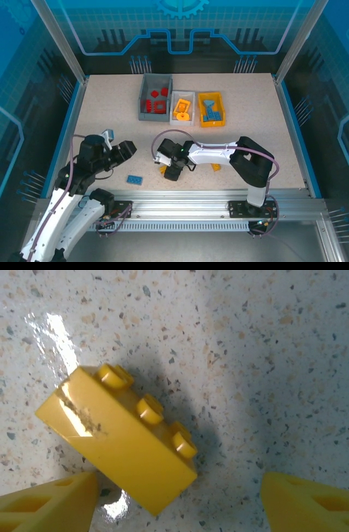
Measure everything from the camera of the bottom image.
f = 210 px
how far the yellow lego brick seen at (120,439) from gripper fingers
No need to be exact.
approximately 43 millimeters
